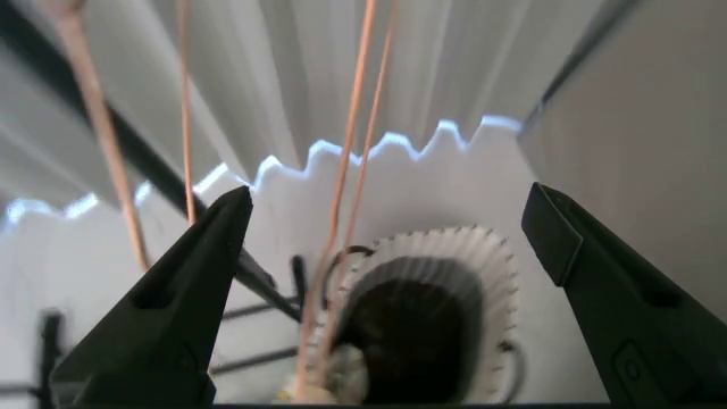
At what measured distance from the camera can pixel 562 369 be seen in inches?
41.11

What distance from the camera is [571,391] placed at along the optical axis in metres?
1.023

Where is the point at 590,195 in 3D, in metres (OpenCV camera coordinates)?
(0.703, -0.021, 1.104)

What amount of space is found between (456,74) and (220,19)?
645 millimetres

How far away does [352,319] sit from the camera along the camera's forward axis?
104.0 cm

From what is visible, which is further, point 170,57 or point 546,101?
point 546,101

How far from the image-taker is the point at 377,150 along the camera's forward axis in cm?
129.6

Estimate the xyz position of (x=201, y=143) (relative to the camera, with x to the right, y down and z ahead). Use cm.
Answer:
(-47.2, -17.7, 109.2)

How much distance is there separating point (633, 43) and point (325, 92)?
2.583 feet

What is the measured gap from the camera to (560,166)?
1.196 m

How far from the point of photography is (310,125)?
3.650ft

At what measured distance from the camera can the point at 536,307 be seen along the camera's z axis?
1.111 meters

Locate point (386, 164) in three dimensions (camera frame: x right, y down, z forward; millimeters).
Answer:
(94, -136, 1282)

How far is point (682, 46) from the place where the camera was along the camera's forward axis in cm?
79.2

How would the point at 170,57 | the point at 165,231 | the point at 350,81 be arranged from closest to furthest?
the point at 170,57
the point at 350,81
the point at 165,231

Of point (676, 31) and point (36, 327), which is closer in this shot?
point (676, 31)

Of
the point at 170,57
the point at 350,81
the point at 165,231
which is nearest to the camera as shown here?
the point at 170,57

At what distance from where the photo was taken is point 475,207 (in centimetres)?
123.6

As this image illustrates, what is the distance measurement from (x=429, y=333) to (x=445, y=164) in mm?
576

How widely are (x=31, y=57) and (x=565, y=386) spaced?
127.9 centimetres

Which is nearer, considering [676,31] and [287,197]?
[676,31]

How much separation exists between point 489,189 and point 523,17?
54.8 cm

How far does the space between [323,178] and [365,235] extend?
0.244m
